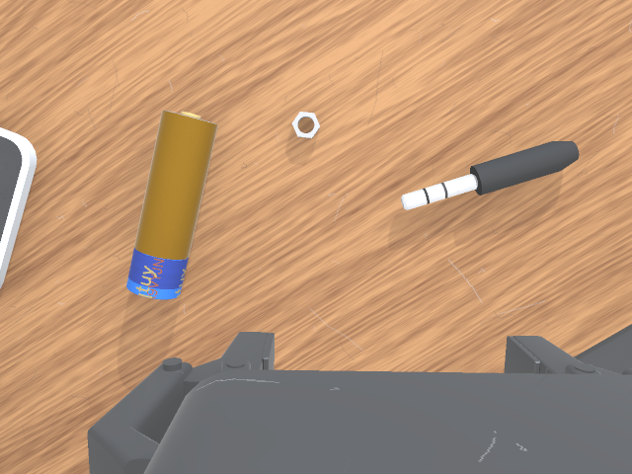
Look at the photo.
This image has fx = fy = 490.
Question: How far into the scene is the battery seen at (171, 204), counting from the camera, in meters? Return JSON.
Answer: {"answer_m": 0.182}

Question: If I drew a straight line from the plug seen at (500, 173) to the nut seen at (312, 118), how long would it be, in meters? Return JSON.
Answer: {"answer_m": 0.075}

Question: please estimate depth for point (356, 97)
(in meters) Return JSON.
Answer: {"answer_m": 0.196}

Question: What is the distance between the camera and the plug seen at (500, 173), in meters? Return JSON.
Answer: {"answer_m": 0.188}

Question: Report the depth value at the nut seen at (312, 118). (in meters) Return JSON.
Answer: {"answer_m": 0.192}

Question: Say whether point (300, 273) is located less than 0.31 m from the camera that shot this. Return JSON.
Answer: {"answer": true}

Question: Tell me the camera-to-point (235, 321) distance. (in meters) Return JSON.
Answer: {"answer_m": 0.211}

